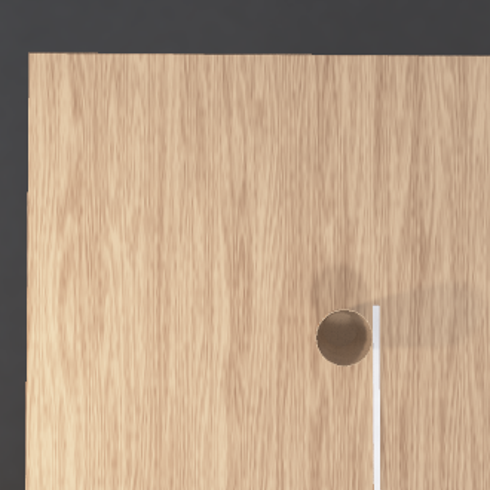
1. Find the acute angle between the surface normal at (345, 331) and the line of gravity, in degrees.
About 0 degrees.
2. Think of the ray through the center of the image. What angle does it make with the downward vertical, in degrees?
About 4 degrees.
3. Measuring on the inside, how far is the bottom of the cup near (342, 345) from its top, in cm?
About 10 cm.
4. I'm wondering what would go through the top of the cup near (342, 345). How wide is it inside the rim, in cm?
About 8 cm.
